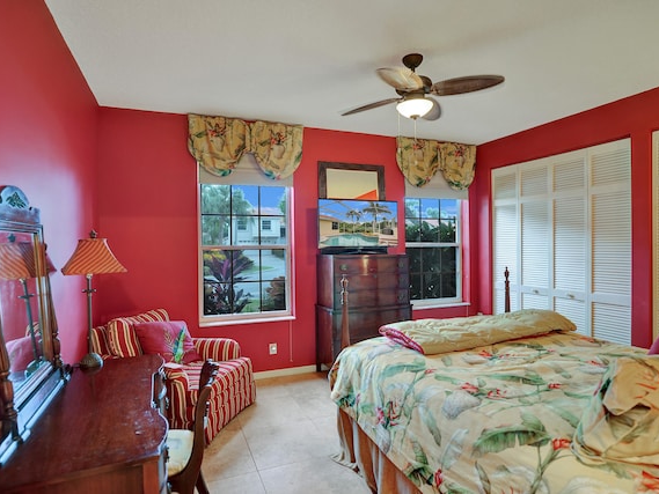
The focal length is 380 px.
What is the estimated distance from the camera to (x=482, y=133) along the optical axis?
4408 millimetres

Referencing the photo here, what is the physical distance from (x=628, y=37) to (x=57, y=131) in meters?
3.40

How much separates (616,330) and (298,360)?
300 centimetres

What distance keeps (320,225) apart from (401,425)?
249 centimetres

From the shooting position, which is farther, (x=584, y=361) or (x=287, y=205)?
(x=287, y=205)

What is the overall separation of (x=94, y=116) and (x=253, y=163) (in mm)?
1395

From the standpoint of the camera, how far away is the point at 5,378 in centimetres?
120

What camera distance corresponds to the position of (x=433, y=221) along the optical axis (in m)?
4.94

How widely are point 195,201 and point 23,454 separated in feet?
9.10

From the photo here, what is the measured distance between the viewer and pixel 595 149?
12.0ft

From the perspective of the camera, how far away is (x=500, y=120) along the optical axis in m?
3.95

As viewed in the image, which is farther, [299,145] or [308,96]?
[299,145]

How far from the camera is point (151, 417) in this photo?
1.38m

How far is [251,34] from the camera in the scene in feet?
7.33

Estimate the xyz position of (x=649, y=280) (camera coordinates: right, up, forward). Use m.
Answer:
(2.64, -0.28, 3.25)

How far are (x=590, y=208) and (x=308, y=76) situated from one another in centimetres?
291

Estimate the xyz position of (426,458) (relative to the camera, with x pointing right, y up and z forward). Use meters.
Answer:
(0.39, -0.85, 1.55)

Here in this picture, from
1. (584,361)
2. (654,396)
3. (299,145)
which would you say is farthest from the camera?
(299,145)

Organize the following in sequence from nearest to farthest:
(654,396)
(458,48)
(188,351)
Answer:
(654,396), (458,48), (188,351)

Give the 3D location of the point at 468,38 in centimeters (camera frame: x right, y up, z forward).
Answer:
(84, 127, 236)

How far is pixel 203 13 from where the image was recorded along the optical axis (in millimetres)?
2019

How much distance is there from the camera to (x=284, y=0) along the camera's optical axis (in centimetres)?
193

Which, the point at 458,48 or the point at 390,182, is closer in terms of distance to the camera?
the point at 458,48
